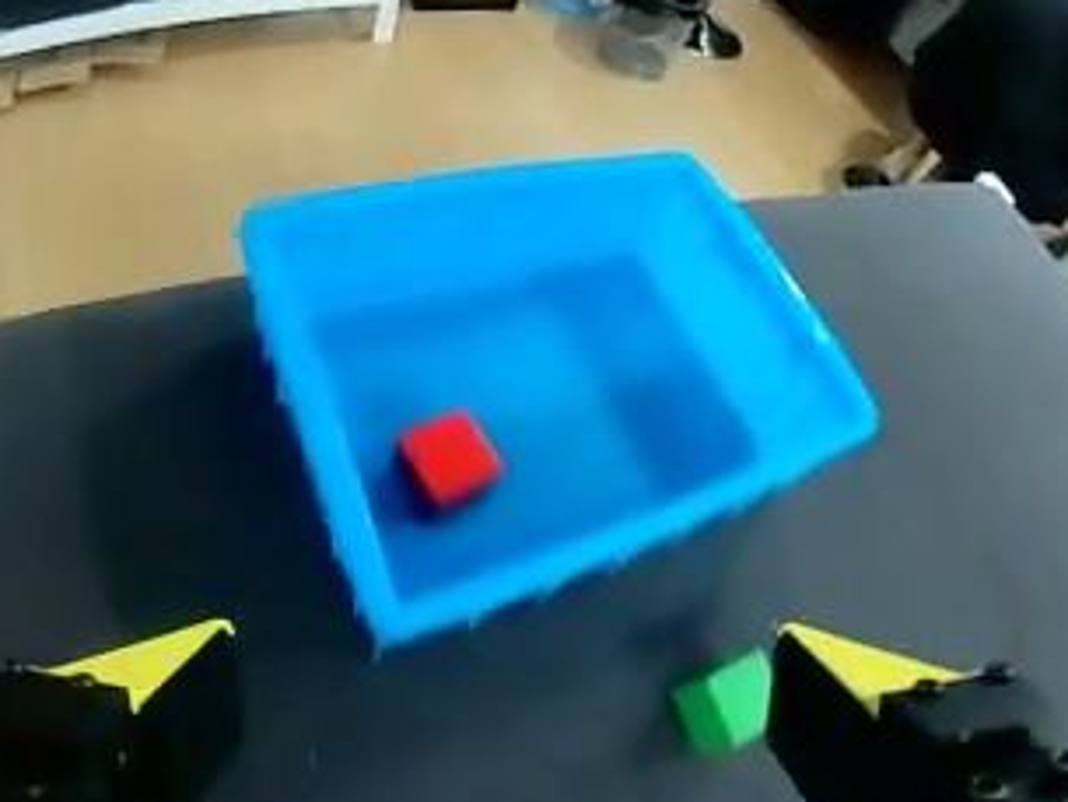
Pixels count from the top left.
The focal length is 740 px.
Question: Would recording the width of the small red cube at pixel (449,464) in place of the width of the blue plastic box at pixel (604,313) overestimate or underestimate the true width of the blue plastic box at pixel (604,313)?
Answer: underestimate

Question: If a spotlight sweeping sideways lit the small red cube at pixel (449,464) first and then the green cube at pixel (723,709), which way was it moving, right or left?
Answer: right

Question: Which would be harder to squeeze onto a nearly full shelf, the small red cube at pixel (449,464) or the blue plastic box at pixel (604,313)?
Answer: the blue plastic box

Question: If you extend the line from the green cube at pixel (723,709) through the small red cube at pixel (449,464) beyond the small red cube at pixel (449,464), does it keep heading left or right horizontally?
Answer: left

